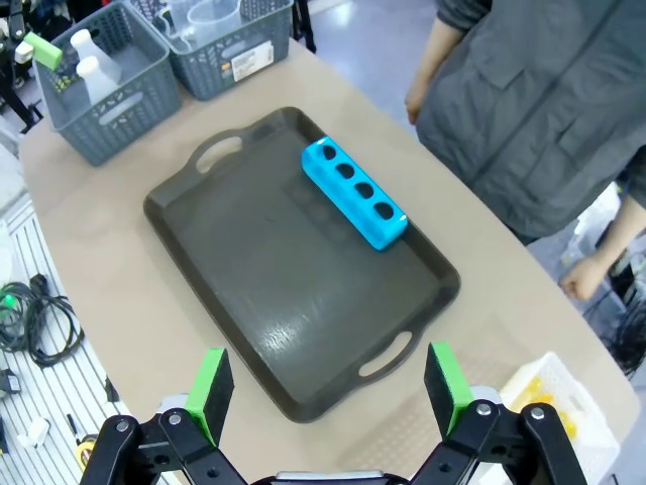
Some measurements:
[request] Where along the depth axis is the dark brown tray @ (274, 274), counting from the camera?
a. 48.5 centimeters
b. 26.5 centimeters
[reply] a
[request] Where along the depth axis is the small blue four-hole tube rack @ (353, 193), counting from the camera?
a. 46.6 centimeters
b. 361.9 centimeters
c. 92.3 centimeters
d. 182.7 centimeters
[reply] a
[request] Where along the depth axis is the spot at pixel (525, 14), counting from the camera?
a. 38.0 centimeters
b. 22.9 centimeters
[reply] a
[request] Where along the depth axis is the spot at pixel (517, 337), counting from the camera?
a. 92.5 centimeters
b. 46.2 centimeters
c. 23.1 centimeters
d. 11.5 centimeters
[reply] b
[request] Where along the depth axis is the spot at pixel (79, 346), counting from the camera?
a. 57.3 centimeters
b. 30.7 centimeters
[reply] a
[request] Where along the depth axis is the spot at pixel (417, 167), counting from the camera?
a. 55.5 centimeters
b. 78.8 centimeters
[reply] a
